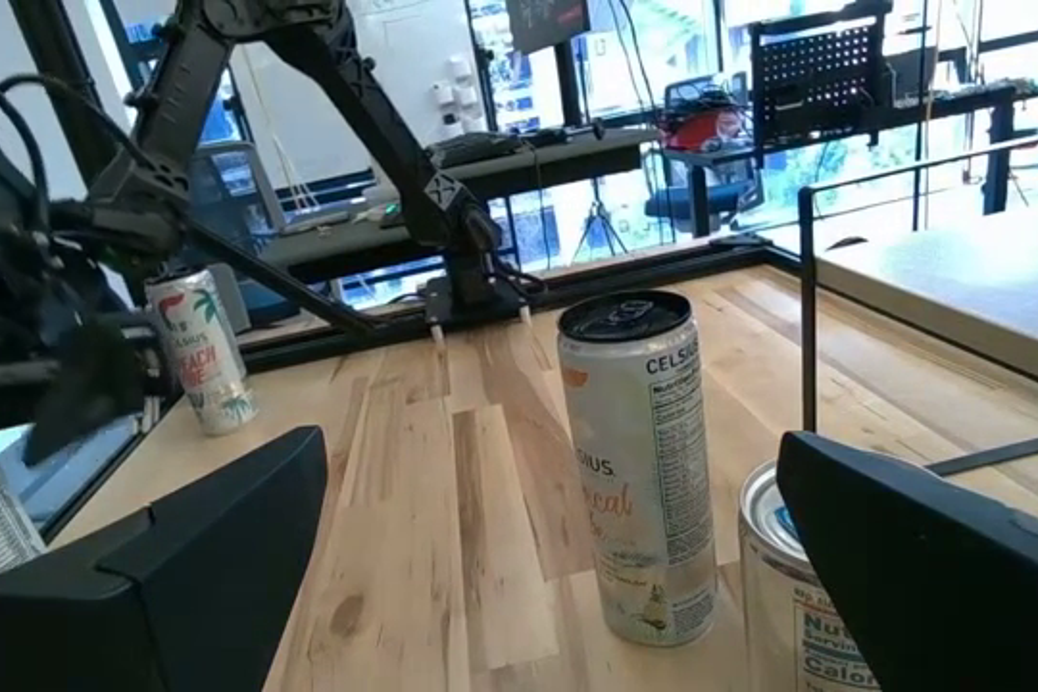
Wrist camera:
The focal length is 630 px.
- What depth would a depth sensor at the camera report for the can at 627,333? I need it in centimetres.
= 23.7
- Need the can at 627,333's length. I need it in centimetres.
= 16.4
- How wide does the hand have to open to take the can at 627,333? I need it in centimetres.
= 5.1
